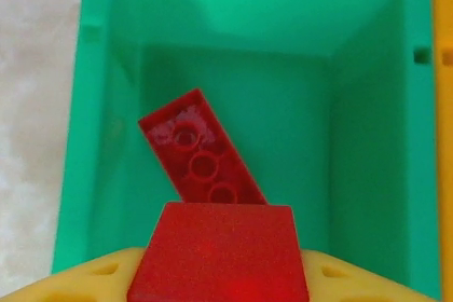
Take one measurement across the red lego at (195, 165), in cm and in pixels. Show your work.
True size ≈ 3.1 cm
Endpoints: (172, 180), (232, 144)
Size in the image = √((232 - 172)² + (180 - 144)²) = 70 px
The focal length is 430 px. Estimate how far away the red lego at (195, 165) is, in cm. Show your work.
Depth = focal length · true size / size in the image = 430 · 3.1 / 70 = 19.0 cm
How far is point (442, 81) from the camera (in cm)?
14.2
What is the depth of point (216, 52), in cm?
21.8
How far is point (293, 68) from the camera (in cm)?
22.0
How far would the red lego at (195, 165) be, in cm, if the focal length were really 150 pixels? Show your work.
Depth = focal length · true size / size in the image = 150 · 3.1 / 70 = 6.6 cm
